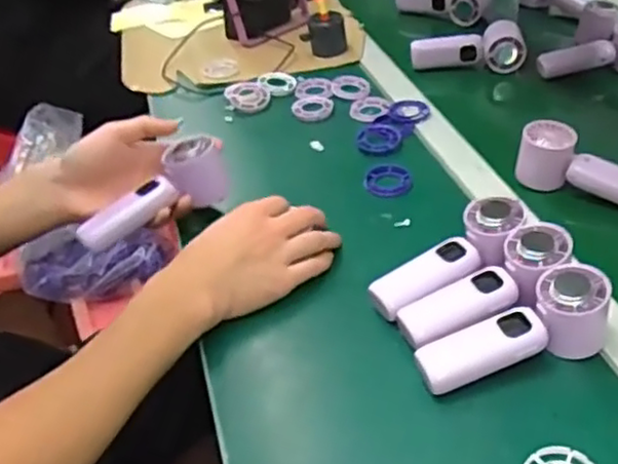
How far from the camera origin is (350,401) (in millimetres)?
514

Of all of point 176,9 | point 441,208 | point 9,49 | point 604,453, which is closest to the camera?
point 604,453

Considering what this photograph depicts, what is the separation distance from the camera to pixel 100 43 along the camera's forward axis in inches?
64.74

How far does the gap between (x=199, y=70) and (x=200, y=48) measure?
2.61 inches

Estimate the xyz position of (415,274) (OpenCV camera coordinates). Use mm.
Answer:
(92, 37, 577)

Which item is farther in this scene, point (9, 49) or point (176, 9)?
point (9, 49)

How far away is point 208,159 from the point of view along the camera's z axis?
698mm

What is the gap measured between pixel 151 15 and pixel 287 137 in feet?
1.650

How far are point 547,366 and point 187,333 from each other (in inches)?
11.19

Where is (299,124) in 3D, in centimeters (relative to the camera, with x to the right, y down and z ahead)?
(-1.1, -13.6, 87.7)

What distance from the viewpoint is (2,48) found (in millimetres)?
1545

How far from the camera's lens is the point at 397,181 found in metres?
0.739

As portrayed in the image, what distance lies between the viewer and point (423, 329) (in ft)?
1.768

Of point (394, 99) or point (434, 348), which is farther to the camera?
point (394, 99)

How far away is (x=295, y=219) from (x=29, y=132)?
0.691 meters

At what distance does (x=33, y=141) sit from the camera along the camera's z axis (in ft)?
3.743

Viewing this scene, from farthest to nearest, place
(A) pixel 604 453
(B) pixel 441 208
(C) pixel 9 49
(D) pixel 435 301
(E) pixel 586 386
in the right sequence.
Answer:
(C) pixel 9 49, (B) pixel 441 208, (D) pixel 435 301, (E) pixel 586 386, (A) pixel 604 453

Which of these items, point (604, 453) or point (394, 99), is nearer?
point (604, 453)

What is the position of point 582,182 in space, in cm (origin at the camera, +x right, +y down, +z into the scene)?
(28.0, -5.1, 67.5)

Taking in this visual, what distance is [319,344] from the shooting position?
567 millimetres

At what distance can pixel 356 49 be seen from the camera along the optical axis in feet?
3.415

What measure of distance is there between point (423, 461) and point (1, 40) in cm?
141.8

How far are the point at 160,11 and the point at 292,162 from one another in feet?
1.881
